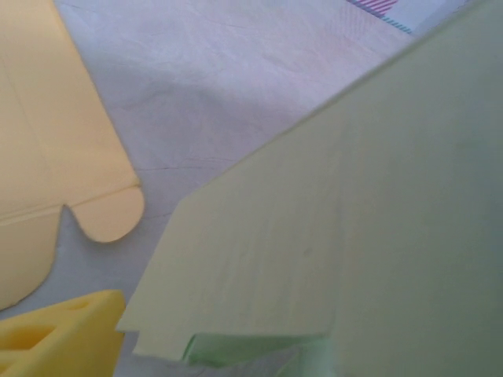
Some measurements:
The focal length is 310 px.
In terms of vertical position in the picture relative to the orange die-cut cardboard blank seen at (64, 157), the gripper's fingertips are further down.
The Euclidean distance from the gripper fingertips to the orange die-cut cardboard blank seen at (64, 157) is 138 millimeters.
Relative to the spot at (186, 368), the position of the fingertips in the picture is higher.
